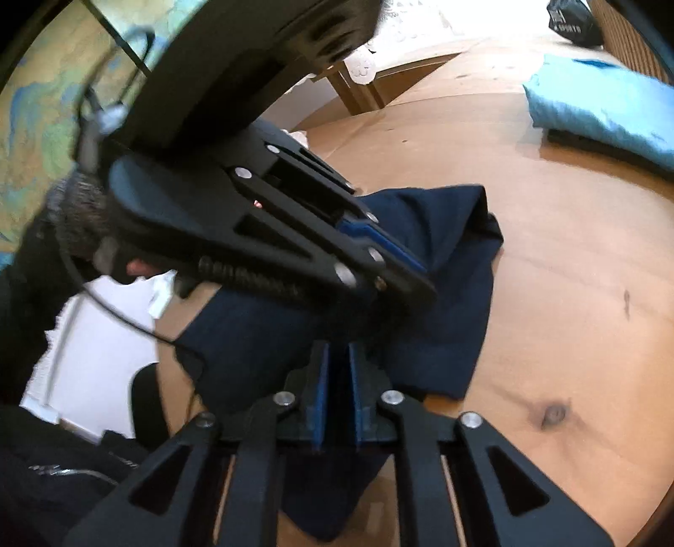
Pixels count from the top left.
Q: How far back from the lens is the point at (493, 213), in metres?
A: 0.174 metres
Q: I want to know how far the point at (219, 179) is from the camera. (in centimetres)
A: 8.0 centimetres
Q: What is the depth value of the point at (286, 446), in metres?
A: 0.065 metres
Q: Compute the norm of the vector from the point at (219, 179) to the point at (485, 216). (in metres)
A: 0.172 metres
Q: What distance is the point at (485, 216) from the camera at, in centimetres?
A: 16.1 centimetres
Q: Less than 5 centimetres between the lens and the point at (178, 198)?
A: no
